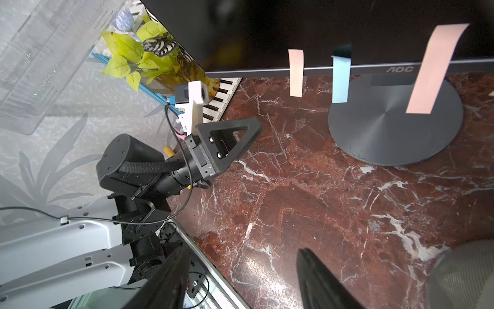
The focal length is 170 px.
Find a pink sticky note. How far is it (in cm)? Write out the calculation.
Pixel: (296, 73)
Endpoints: (295, 49), (297, 97)
Apparent span = √((297 − 295)² + (97 − 49)²) = 48 px
Actual span ≈ 7.1 cm
Depth = focal length × actual span / apparent span = 170 × 7.1 / 48 = 25.1 cm
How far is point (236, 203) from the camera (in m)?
0.443
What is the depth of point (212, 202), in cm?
48.0
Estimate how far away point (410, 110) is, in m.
0.186
